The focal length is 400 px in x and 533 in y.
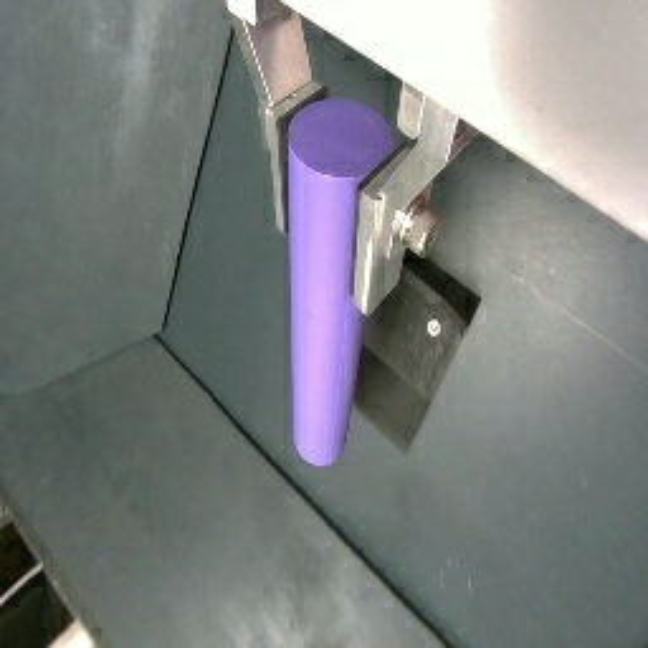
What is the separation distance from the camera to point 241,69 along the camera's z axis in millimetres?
374

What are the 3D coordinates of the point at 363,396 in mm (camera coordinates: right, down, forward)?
(40, 46, 338)

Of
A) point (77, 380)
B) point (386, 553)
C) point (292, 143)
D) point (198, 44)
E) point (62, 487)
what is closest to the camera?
point (292, 143)

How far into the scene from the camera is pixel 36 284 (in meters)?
0.425

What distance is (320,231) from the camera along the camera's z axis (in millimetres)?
131

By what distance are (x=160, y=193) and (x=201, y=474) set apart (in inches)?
9.05

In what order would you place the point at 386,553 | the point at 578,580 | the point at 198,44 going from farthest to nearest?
1. the point at 386,553
2. the point at 198,44
3. the point at 578,580

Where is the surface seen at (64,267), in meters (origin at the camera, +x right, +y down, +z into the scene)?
(-0.272, -0.046, 0.422)

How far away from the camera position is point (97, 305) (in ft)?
1.471

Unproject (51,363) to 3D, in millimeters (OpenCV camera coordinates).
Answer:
(-316, 35, 468)

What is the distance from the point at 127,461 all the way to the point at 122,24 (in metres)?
0.331

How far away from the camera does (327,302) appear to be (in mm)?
150

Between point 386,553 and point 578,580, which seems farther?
point 386,553

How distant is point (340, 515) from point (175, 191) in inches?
12.06

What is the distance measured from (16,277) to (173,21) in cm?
26.2

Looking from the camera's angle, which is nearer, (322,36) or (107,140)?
(322,36)

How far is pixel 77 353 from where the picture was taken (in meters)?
0.468

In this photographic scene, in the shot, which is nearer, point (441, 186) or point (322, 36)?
point (441, 186)

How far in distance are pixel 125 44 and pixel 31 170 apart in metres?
0.132

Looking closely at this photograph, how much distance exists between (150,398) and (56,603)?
219.7 centimetres

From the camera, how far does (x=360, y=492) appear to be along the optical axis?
39.2 cm

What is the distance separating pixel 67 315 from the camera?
17.55 inches

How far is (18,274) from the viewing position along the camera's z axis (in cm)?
41.6
